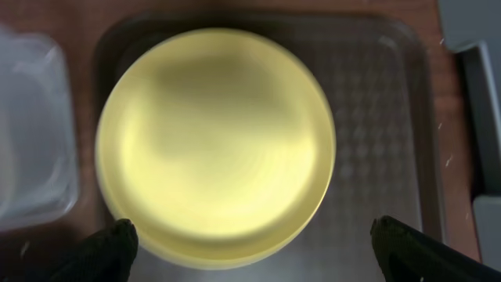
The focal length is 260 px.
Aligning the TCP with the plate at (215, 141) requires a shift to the left.
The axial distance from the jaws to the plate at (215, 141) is 12.7 centimetres.
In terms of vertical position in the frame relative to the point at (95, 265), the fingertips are further up.
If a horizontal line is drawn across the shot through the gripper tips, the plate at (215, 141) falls above it.
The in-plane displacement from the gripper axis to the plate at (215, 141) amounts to 3.1 centimetres left and 2.5 centimetres down.
